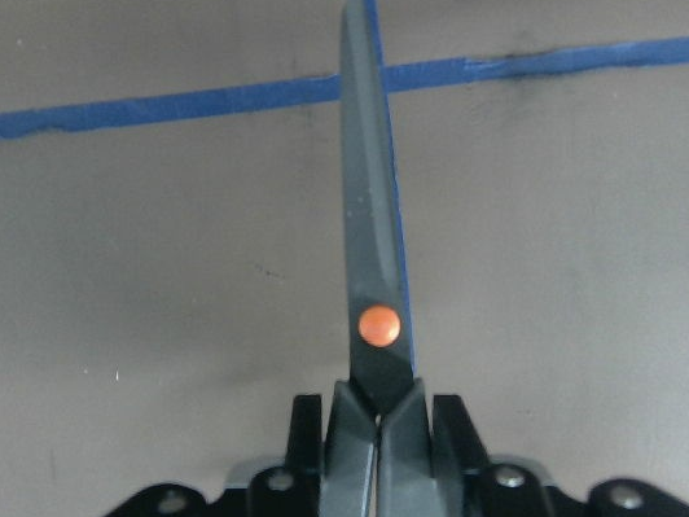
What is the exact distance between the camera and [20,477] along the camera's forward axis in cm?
25.4

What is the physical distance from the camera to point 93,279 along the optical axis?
9.52 inches

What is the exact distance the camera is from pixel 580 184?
0.812 ft

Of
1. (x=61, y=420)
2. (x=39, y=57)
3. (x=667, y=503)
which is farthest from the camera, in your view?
(x=61, y=420)

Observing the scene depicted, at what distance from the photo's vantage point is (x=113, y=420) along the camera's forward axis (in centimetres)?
25.2

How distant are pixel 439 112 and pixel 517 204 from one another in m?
0.049

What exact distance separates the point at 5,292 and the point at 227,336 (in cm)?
9.1

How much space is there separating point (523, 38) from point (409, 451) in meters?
0.171

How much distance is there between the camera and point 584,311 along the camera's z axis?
10.09 inches

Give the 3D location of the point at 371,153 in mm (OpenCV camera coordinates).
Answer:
(6, -25, 145)

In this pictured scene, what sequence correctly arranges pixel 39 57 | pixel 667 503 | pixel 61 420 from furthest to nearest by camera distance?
pixel 61 420
pixel 39 57
pixel 667 503

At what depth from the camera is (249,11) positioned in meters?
0.229

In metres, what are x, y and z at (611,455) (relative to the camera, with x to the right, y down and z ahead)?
(0.118, 0.087, 0.267)

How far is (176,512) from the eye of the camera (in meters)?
0.104

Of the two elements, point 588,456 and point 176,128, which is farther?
point 588,456

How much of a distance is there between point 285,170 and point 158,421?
0.120m

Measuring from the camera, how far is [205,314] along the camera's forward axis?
0.248 meters

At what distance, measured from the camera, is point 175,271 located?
24.4 cm

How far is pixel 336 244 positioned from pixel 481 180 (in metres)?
0.064

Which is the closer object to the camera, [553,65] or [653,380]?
[553,65]

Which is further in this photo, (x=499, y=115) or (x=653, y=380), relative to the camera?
(x=653, y=380)

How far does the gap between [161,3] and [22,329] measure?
0.466ft

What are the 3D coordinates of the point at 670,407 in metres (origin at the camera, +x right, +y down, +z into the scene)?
(0.143, 0.065, 0.265)
